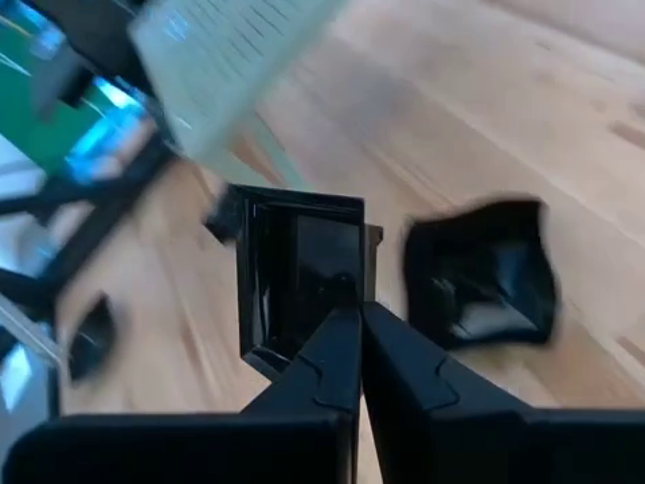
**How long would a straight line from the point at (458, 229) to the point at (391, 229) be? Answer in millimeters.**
72 millimeters.

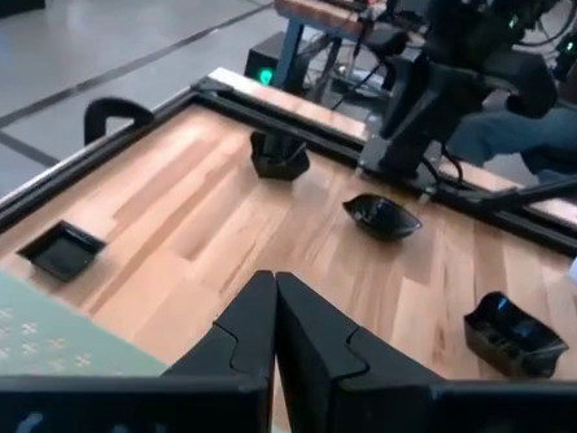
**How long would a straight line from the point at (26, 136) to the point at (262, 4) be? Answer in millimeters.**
3592 millimeters.

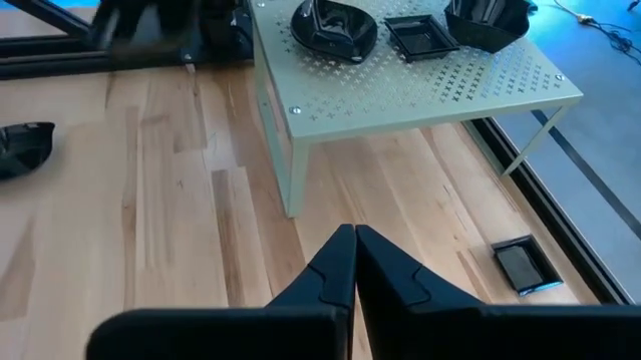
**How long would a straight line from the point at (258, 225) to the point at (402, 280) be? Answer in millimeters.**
331 millimeters.

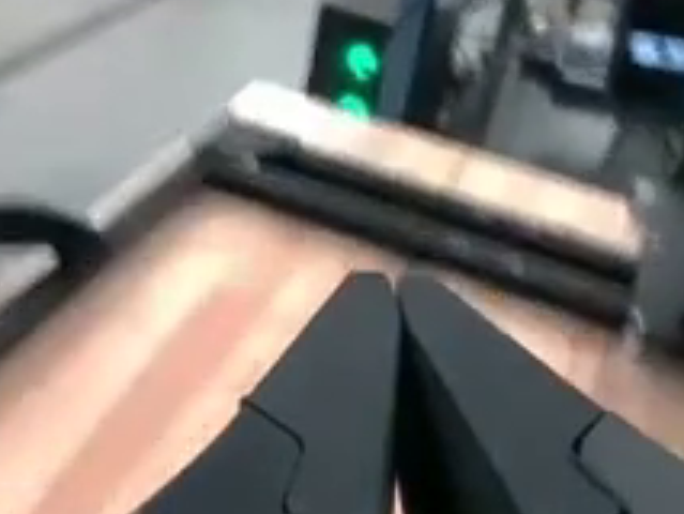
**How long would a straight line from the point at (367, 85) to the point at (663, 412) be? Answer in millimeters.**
1633 millimeters.

